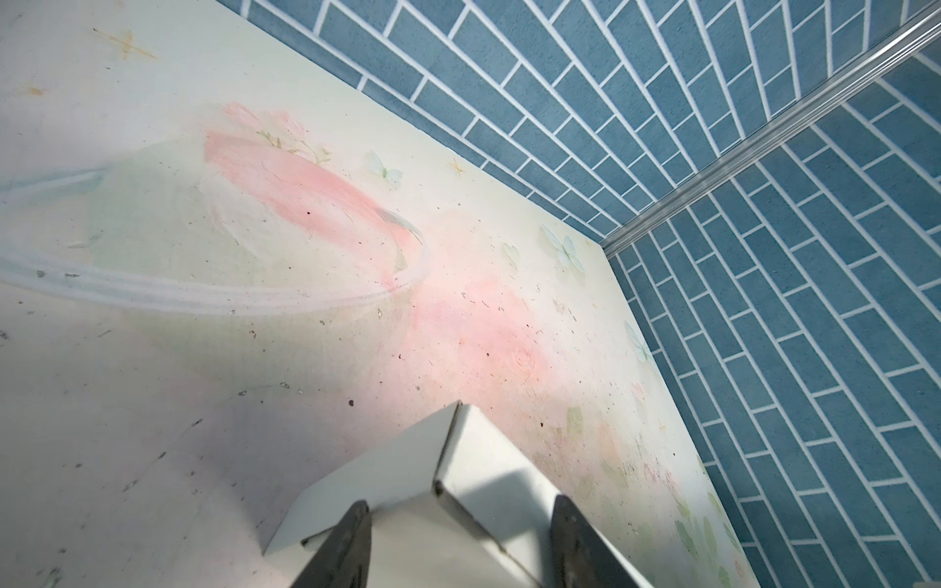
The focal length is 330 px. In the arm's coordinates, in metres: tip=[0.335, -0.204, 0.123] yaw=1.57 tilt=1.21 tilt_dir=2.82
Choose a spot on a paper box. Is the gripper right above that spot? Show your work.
Paper box: pixel (407, 484)
Spot straight below the gripper: (454, 512)
Offset right in the image ≈ -0.017 m
Offset up in the image ≈ 0.005 m
Image right, in the arm's axes = (cos(yaw), sin(yaw)) = (cos(1.57), sin(1.57)) = (0.001, 1.000)
Image up, in the arm's axes = (-sin(yaw), cos(yaw)) = (-1.000, 0.001)
Move = offset right · image right + offset up · image up = -0.017 · (0.001, 1.000) + 0.005 · (-1.000, 0.001) = (-0.005, -0.017) m
New position = tip + move = (0.335, -0.204) + (-0.005, -0.017) = (0.330, -0.221) m
Distance to move = √((-0.005)² + (-0.017)²) = 0.018 m
Lined up (within 0.02 m)? 0.018 < 0.02, so yes
